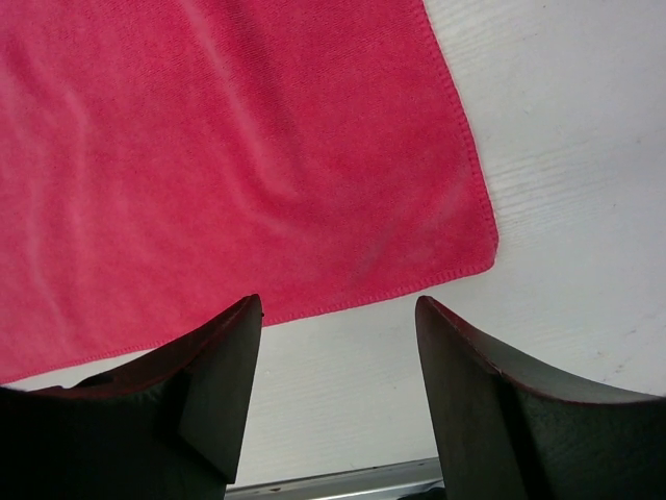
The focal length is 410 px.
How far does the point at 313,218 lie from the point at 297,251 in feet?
0.080

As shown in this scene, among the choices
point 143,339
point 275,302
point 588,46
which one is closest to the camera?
point 588,46

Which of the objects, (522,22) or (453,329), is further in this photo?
(522,22)

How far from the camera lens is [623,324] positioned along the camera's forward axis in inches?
9.42

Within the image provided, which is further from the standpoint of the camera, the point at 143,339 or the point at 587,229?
the point at 143,339

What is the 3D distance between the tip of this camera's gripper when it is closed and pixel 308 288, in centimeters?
11.5

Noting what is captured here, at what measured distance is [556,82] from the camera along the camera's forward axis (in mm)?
205

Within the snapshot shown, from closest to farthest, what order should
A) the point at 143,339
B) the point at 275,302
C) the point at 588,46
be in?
the point at 588,46
the point at 275,302
the point at 143,339

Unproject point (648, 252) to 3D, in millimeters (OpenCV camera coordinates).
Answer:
(170, -2, 224)

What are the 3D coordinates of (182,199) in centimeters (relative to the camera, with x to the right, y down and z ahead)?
(-10.0, -3.6, 25.7)

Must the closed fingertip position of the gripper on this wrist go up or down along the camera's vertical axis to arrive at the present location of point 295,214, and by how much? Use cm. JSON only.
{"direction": "up", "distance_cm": 4.3}

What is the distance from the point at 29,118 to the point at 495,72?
0.281 m

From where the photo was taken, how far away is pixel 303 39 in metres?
0.215

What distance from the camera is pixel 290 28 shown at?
0.214 meters

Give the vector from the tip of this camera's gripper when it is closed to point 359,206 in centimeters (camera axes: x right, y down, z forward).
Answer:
(1.2, -4.7, 9.0)

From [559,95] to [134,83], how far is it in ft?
0.773

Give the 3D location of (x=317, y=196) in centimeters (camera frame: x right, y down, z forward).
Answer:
(-1.4, -3.5, 24.1)

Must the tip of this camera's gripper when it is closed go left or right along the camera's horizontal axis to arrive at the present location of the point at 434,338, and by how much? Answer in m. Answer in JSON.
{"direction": "right", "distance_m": 0.029}

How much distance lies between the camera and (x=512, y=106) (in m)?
0.212

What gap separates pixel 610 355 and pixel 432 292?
11.5cm

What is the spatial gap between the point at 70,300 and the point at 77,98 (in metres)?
0.144

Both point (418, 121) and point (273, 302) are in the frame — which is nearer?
point (418, 121)

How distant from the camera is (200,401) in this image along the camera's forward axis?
8.5 centimetres

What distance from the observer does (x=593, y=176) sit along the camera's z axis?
21.6 centimetres

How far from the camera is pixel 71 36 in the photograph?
0.773 feet

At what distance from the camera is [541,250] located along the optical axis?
233mm

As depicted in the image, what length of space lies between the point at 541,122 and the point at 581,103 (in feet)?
0.066
